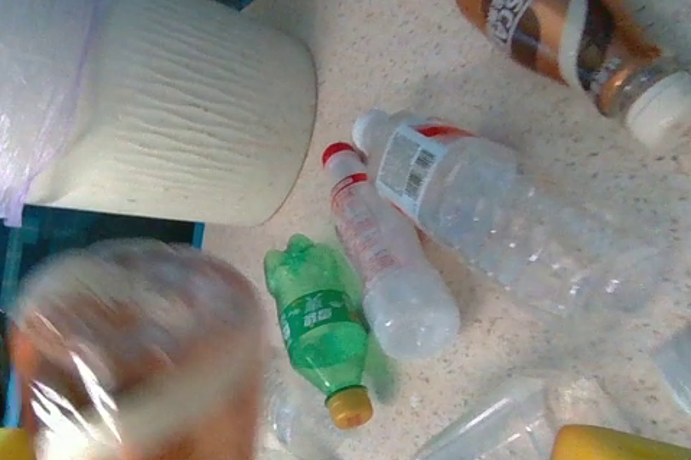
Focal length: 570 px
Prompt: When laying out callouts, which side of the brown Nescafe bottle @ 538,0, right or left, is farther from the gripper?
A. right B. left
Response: A

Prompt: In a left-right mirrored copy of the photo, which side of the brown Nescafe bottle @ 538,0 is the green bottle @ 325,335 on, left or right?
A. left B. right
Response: B

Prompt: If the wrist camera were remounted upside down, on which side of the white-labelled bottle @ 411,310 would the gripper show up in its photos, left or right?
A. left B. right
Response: B

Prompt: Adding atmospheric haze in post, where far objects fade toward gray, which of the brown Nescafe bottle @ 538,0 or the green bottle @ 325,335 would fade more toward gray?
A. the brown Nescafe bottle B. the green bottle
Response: B

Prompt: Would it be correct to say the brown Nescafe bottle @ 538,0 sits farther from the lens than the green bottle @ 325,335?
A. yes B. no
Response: B

